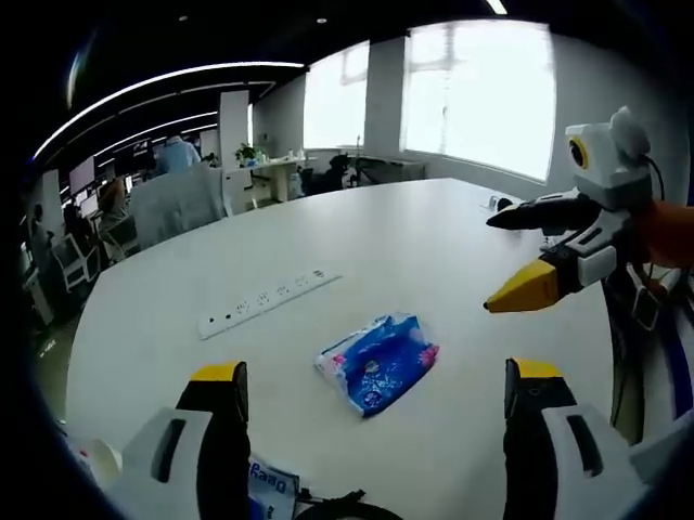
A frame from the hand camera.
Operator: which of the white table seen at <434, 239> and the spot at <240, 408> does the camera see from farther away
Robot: white table seen at <434, 239>
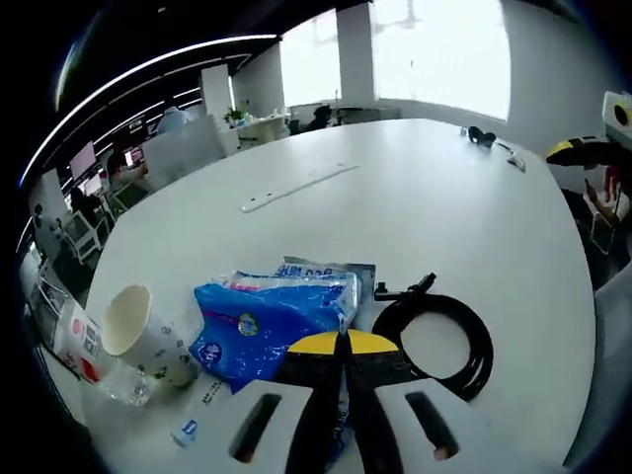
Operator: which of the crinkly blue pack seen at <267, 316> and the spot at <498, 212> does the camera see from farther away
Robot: spot at <498, 212>
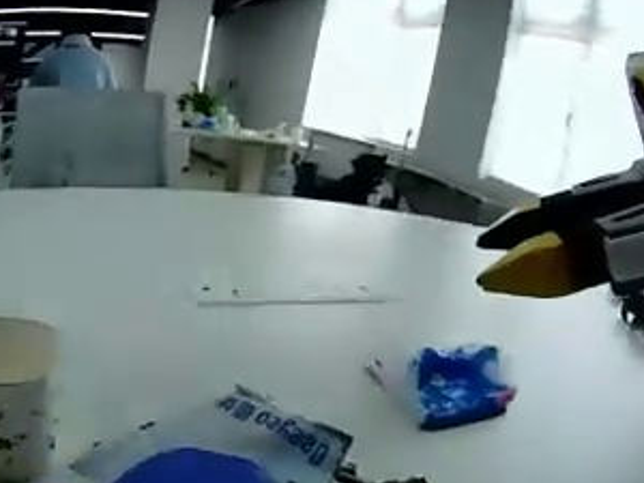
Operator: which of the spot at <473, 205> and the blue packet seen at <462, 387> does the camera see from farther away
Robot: spot at <473, 205>
